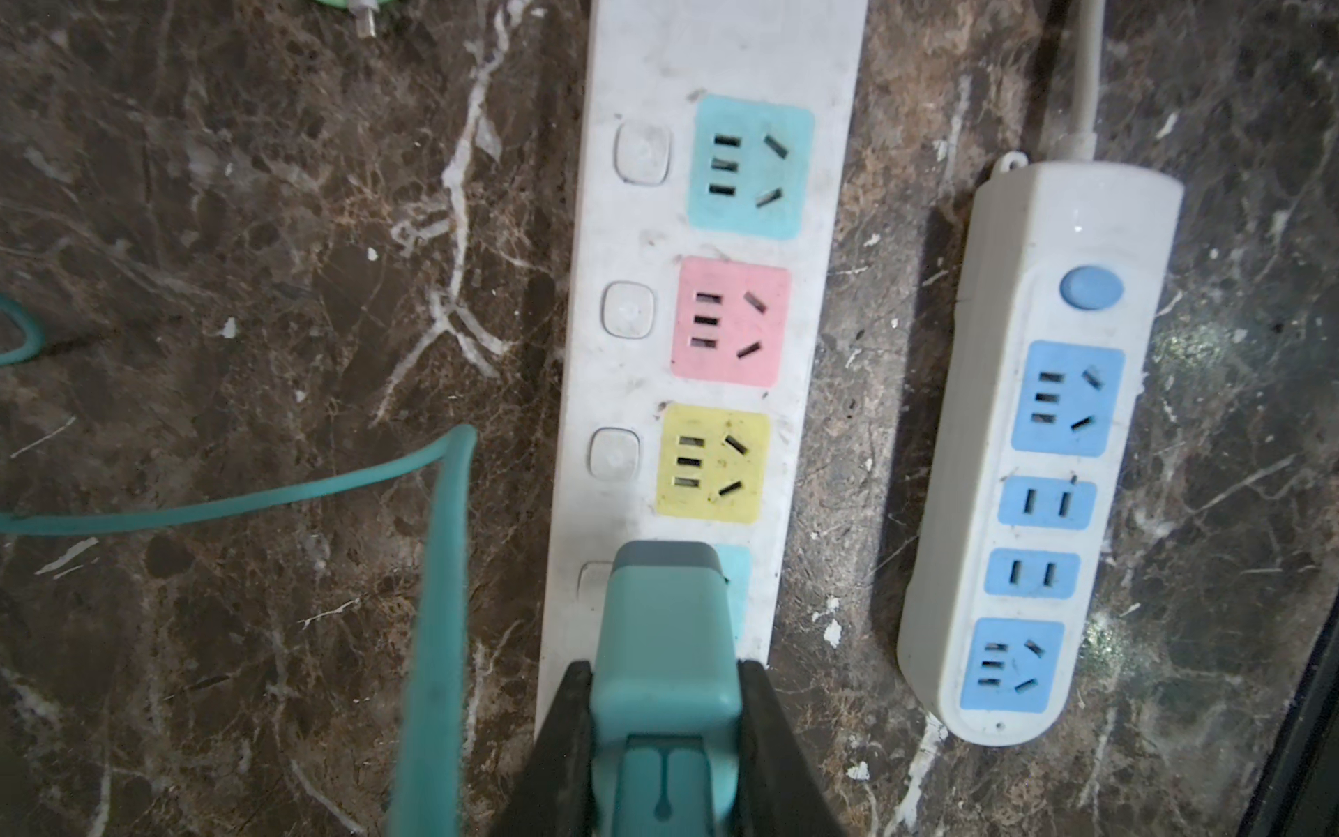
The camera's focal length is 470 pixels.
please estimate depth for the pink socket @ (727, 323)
That's 143 millimetres.
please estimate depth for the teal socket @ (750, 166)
That's 137 millimetres.
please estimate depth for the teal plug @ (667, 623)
That's 88 millimetres.
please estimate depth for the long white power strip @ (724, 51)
That's 132 millimetres.
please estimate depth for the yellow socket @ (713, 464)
That's 150 millimetres.
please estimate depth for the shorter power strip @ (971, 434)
That's 162 millimetres.
